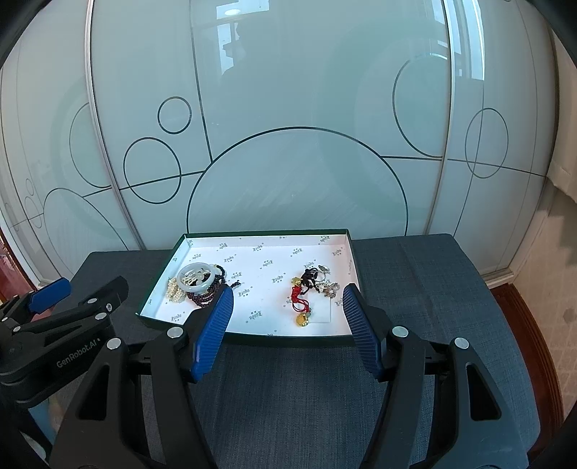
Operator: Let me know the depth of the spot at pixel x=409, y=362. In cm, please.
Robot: 5.6 cm
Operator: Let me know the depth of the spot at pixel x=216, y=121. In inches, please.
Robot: 13.1 in
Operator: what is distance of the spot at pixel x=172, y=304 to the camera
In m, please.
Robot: 0.323 m
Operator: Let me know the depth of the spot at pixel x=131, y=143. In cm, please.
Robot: 33.8 cm
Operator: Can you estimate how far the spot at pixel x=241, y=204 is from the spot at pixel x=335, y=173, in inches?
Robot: 7.5 in
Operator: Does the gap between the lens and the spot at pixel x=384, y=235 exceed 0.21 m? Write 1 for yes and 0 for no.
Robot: 1
